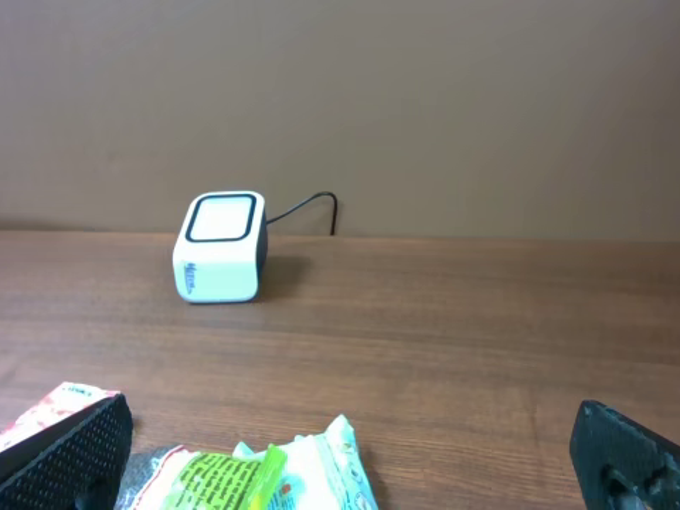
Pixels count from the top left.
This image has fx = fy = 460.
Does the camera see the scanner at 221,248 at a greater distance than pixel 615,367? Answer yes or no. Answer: yes
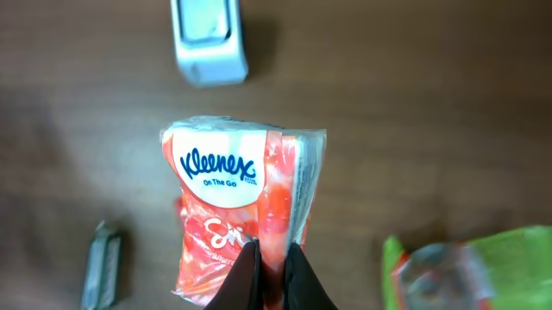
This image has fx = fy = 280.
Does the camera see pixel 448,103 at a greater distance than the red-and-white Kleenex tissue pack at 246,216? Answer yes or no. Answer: yes
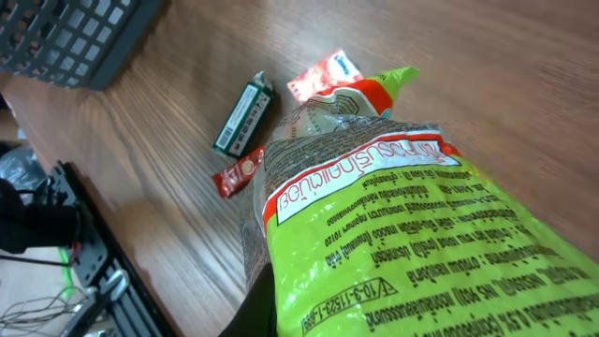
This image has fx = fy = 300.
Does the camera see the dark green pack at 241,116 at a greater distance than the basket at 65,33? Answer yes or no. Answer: no
